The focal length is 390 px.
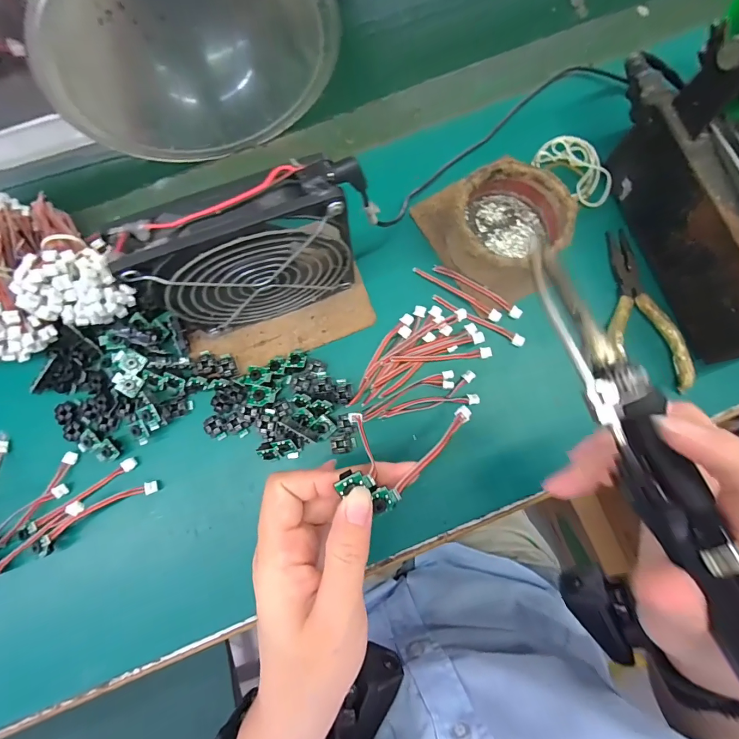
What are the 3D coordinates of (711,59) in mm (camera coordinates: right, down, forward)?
(197, -178, 223)

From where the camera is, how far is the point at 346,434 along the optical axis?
0.283 m

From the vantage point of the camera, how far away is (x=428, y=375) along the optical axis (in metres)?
0.293

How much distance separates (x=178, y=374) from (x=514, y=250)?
10.67 inches

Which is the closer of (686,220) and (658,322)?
(686,220)

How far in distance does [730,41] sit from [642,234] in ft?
0.392

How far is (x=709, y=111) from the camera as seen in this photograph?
0.234 meters

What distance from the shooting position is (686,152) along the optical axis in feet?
0.823

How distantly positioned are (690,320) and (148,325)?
0.409 meters

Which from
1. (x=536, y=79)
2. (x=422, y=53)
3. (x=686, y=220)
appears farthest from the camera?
(x=422, y=53)

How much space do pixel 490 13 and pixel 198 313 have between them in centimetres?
39.0

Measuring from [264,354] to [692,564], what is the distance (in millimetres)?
264

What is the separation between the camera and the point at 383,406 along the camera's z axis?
288mm

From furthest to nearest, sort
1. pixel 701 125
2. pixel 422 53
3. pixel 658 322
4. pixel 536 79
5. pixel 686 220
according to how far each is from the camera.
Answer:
pixel 422 53 → pixel 536 79 → pixel 658 322 → pixel 686 220 → pixel 701 125

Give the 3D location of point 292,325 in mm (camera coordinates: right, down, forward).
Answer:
(-59, -34, 298)

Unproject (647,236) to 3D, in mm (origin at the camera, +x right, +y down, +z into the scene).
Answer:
(215, -103, 299)

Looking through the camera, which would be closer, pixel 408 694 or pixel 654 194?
pixel 408 694

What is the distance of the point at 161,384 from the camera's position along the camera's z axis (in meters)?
0.281

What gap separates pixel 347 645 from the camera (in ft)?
0.545

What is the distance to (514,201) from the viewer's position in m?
0.315

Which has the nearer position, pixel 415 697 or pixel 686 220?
pixel 415 697

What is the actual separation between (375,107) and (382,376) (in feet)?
0.752

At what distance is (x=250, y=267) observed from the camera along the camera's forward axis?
0.733ft
